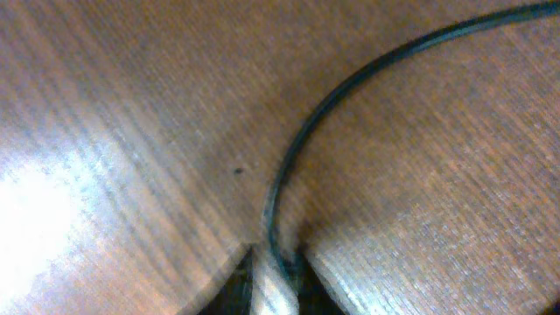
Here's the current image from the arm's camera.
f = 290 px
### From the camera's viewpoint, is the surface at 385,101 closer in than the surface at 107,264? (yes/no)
Yes.

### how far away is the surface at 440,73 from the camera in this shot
About 82 millimeters.

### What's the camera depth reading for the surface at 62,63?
About 97 millimeters.

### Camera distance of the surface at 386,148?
About 88 millimeters.

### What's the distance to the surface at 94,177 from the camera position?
About 103 millimeters.

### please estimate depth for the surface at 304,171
About 92 millimeters.

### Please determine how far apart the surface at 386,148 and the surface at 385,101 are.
About 14 millimeters.

